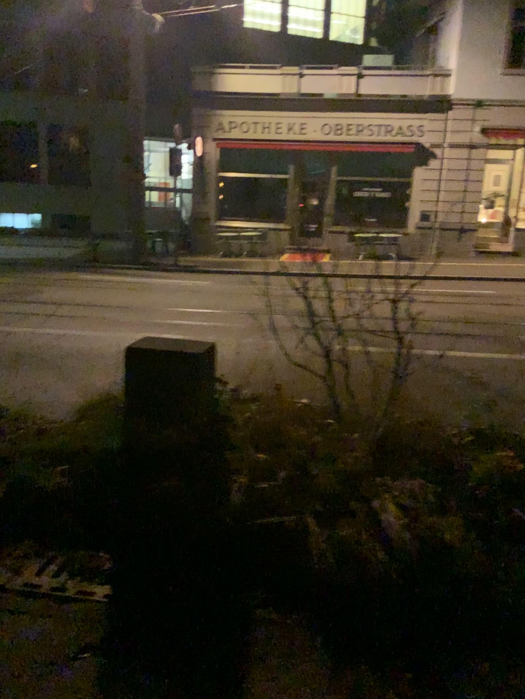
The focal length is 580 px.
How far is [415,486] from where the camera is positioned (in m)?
2.57

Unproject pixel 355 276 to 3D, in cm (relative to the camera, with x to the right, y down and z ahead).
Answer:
(43, -30, 266)

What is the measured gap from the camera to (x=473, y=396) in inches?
117

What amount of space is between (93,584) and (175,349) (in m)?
1.16

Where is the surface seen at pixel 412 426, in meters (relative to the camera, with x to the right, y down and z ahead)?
(0.78, 0.43, 2.98)

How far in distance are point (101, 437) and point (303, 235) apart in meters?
1.49

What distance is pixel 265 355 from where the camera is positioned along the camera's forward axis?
2.97m

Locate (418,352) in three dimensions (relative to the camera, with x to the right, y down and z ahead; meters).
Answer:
(0.80, 0.05, 2.97)

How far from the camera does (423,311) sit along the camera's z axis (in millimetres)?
3148

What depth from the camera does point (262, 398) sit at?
10.4 ft

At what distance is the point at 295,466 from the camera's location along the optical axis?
278cm

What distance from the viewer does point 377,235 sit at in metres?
3.00

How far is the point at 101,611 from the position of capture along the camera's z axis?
2.12m

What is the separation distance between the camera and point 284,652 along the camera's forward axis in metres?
1.98

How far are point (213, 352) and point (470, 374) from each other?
1333mm
